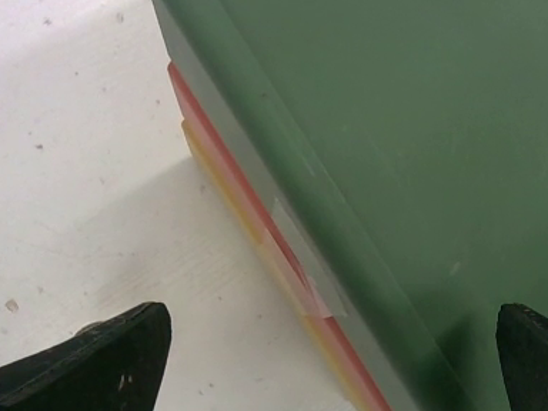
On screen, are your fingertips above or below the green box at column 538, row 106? below
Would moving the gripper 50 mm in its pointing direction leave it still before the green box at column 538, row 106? yes
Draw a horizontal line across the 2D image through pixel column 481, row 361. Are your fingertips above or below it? above
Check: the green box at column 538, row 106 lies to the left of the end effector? no
